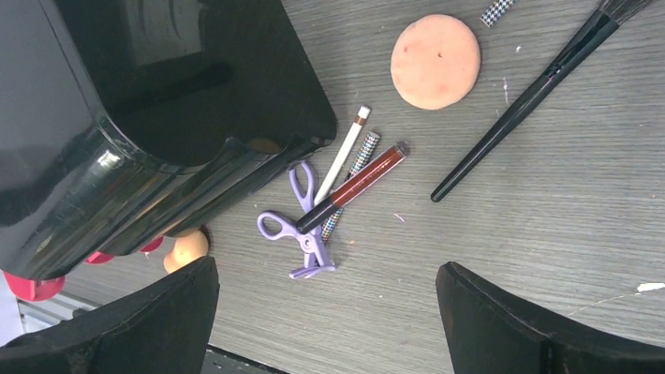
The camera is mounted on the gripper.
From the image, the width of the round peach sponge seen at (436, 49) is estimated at 5.7 cm.
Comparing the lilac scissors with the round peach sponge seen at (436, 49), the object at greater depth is the lilac scissors.
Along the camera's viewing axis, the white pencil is 31.5 cm out.
